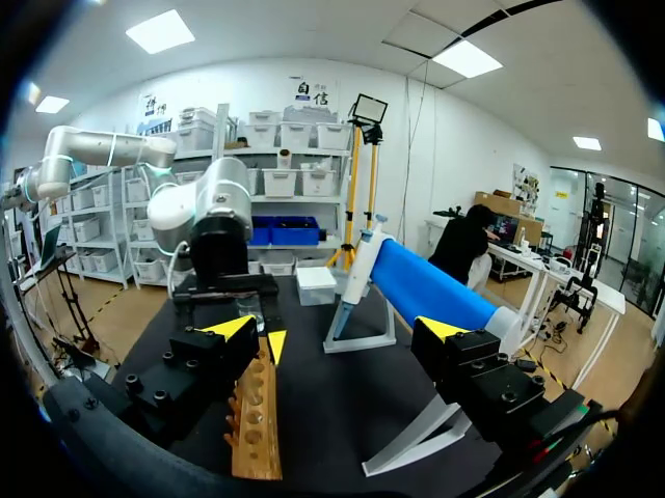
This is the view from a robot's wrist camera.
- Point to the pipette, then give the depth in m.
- (358, 265), 0.33 metres
